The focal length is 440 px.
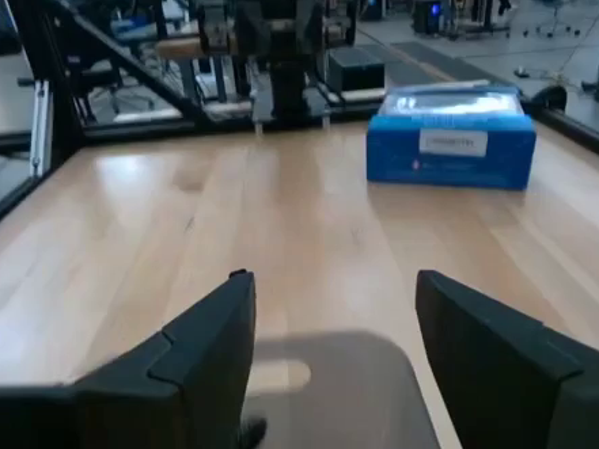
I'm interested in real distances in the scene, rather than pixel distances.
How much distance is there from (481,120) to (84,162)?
521 millimetres

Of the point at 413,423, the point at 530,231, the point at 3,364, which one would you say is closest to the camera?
the point at 413,423

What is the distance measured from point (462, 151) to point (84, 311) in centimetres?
38.3

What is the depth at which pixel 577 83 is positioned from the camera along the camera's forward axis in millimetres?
3246

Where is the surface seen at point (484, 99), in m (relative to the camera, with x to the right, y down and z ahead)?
(0.218, -0.147, 0.513)

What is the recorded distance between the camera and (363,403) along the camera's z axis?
0.255m

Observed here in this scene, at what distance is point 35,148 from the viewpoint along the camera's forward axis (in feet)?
1.996

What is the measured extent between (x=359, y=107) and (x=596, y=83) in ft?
10.692

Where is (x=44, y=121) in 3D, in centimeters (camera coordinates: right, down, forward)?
(-35.8, -14.5, 61.4)

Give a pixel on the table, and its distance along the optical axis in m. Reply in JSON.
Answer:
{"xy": [336, 327], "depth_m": 0.310}

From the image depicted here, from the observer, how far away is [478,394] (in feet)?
0.265

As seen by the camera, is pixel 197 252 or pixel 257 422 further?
pixel 197 252

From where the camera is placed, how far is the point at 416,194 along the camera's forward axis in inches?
18.28

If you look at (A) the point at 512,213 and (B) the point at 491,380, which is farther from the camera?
(A) the point at 512,213

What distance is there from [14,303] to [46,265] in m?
0.053

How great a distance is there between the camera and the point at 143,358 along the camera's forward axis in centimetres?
6.4

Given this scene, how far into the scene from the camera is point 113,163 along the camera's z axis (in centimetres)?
60.9

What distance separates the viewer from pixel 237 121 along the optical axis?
67.4 cm
